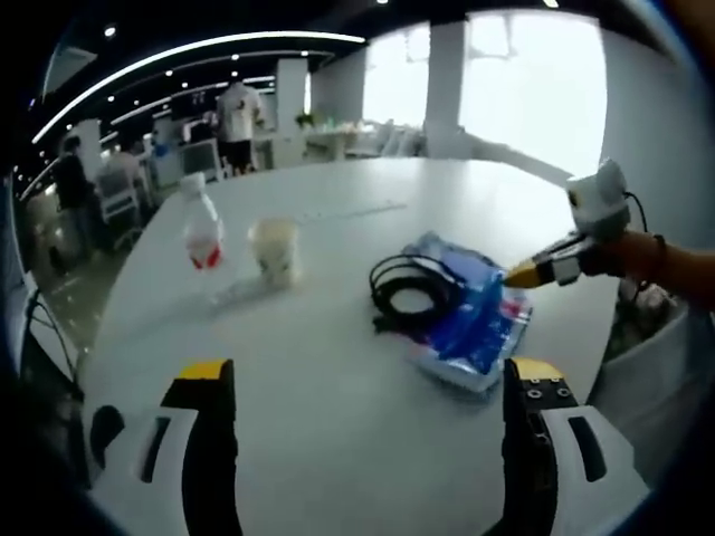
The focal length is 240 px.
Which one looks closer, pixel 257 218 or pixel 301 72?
pixel 257 218

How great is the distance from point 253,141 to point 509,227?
2.62 meters

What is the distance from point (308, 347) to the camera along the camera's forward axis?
0.793 ft

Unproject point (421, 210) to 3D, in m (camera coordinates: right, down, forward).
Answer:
(0.139, -0.132, 0.580)

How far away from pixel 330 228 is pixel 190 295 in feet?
0.97

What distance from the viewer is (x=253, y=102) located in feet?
6.01

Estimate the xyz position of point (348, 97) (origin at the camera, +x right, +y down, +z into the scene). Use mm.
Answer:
(-400, -3493, 4139)

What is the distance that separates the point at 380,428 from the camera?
172mm

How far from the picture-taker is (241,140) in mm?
1958

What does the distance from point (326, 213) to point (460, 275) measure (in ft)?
1.08

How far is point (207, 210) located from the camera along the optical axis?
0.23 meters

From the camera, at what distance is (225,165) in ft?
6.30

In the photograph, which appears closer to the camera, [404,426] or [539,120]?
[404,426]

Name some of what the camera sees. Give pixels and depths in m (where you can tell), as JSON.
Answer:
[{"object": "paper cup", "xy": [274, 248], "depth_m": 0.278}, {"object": "water bottle", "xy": [201, 230]}, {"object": "round white table", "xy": [335, 447], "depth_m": 0.154}]

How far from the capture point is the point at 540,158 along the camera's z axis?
1640 mm

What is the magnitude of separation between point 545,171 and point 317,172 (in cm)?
206.0

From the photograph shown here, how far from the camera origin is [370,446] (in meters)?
0.16

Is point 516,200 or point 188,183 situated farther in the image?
point 516,200
